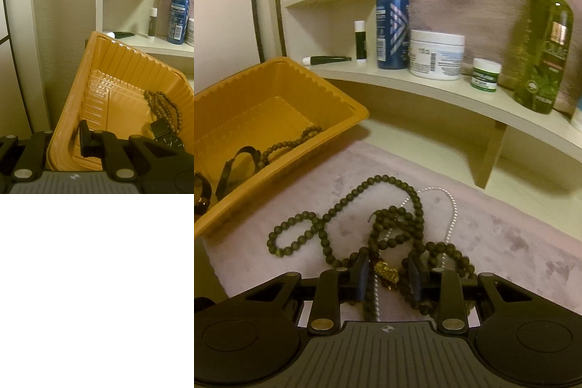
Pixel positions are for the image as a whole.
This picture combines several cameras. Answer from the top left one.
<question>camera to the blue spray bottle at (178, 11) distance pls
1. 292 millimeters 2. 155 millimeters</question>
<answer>1.</answer>
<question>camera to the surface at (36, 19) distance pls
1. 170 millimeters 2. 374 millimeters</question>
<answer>2.</answer>
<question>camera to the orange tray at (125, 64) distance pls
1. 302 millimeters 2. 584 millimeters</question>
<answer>1.</answer>
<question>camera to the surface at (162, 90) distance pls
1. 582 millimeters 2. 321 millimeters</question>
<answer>2.</answer>
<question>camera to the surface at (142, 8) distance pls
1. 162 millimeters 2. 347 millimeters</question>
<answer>2.</answer>
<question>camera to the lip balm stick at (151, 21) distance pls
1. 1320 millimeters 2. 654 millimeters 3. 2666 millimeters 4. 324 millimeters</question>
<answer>4.</answer>
